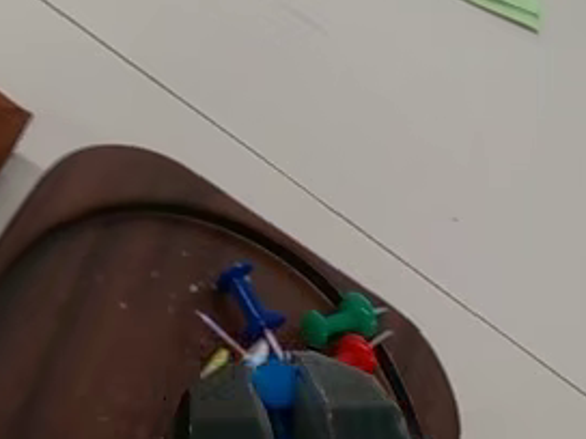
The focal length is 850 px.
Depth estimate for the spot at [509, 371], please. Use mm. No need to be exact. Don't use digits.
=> two hundred eighteen millimetres
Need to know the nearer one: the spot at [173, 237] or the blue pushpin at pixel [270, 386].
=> the blue pushpin at pixel [270, 386]
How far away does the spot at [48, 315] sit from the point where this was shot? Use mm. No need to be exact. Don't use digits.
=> one hundred thirty-one millimetres
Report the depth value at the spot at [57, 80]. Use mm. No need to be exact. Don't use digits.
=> one hundred seventy-eight millimetres
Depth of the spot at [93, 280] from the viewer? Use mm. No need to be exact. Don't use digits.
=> one hundred forty-one millimetres
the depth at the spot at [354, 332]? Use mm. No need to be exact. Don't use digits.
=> one hundred sixty-eight millimetres
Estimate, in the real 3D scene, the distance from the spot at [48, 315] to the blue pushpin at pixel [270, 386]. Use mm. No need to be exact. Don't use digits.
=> fifty-four millimetres
